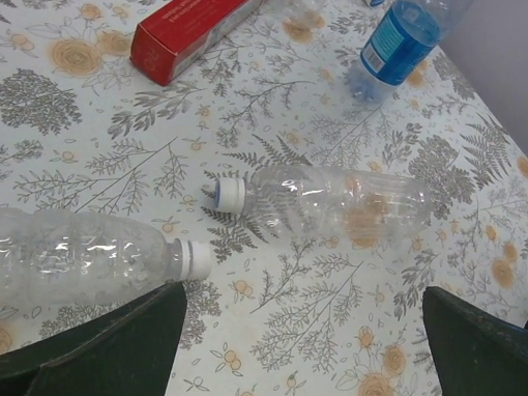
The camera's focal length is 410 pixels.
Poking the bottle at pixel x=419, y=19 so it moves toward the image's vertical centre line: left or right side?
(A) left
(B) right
B

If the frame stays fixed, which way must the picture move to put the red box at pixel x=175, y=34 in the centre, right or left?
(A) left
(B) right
B

